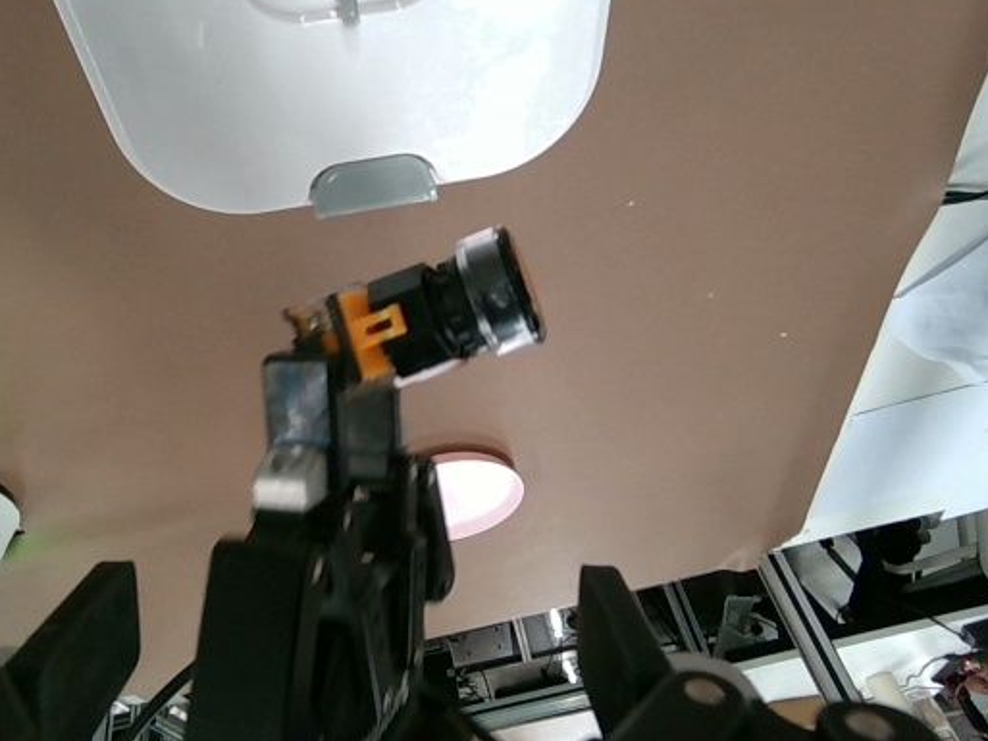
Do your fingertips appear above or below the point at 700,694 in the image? above
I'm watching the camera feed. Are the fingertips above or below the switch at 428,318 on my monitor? below
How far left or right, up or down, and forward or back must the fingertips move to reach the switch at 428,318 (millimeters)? 18 to the right, 56 up, 89 forward
